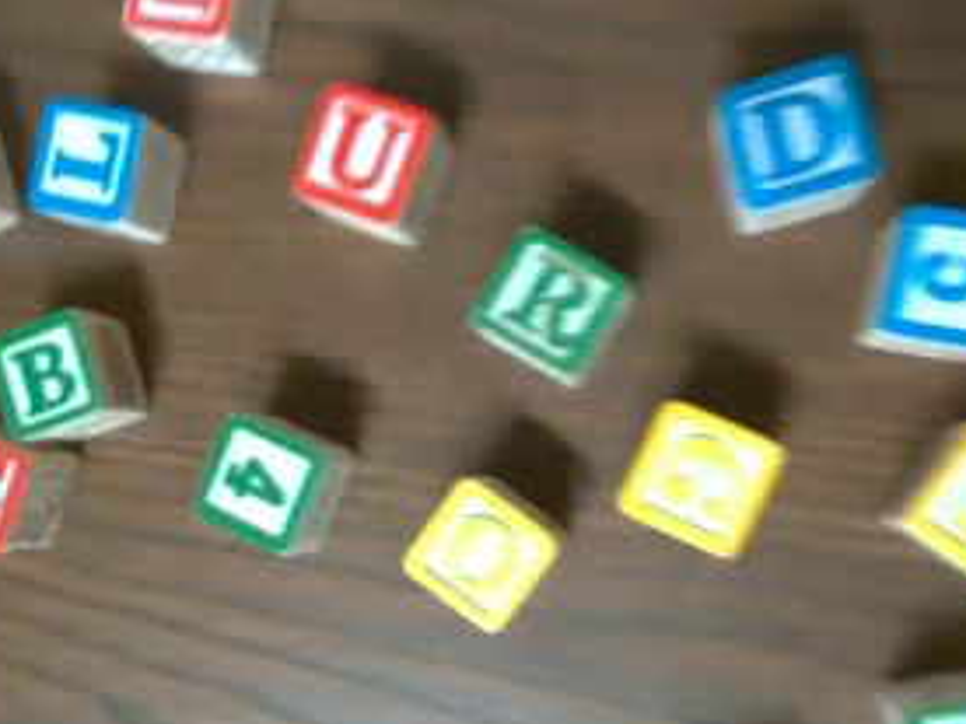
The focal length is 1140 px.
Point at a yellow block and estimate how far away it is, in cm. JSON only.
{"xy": [481, 557], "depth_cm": 28.8}
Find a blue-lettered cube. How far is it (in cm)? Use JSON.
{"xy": [792, 120], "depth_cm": 26.4}
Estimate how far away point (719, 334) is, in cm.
29.9
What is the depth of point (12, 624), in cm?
35.6
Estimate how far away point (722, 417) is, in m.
0.30
